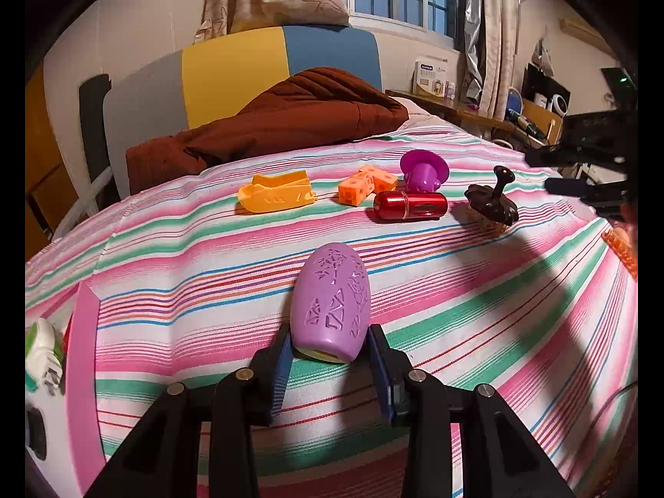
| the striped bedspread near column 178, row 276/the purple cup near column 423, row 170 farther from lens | The purple cup |
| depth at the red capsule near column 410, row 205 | 7.5 in |
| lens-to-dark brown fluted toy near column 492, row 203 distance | 6.9 in |
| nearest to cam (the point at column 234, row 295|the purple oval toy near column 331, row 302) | The purple oval toy near column 331, row 302 |
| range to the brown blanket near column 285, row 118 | 11.6 in |
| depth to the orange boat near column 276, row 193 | 7.7 in |
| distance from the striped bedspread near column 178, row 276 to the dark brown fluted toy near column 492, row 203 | 11.1 in |
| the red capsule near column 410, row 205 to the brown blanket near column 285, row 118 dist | 9.4 in |
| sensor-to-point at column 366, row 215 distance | 8.1 in |
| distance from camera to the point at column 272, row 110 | 15.6 in |
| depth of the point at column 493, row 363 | 4.3 in |
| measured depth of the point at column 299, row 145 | 12.2 in |
